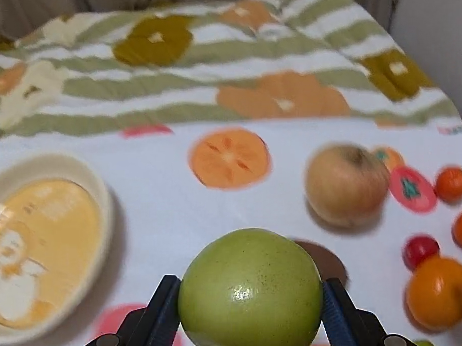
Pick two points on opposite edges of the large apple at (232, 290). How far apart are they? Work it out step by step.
Physical span: about 5.0 cm
Endpoints: (185, 272), (319, 325)
Apparent span = sqrt((319 - 185)^2 + (325 - 272)^2) = 144 px
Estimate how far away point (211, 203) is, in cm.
27.9
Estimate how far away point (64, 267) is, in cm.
22.9
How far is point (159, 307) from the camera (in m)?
0.093
